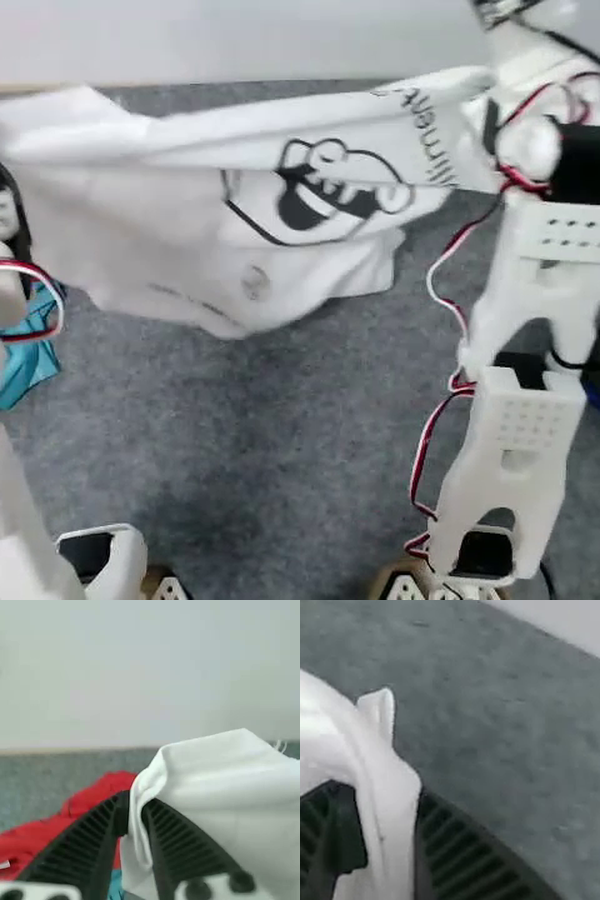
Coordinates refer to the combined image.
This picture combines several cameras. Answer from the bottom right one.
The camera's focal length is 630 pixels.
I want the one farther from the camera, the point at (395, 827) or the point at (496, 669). point at (496, 669)
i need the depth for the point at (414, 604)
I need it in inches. 15.9
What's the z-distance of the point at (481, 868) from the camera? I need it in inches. 4.2
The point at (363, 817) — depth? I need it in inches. 4.9
